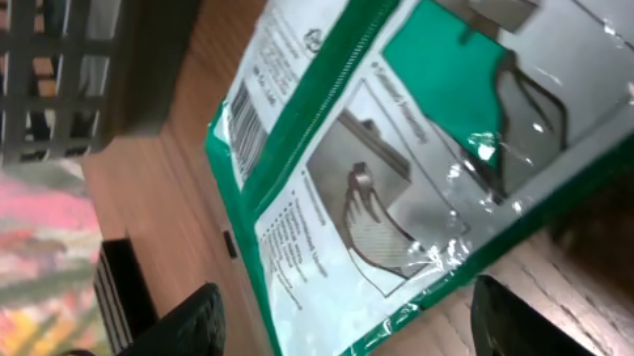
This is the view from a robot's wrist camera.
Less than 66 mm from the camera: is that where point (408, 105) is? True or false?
False
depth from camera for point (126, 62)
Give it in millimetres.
Roughly 249 mm.
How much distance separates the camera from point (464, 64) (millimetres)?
I'd estimate 97 mm.
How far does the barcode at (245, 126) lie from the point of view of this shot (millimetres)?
I'd estimate 186 mm.
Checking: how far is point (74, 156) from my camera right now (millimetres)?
Depth: 277 mm.
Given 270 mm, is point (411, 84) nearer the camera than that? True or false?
True
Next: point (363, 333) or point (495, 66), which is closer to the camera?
Pretty sure it's point (495, 66).
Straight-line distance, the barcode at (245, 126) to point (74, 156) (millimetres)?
That's roughly 154 mm.
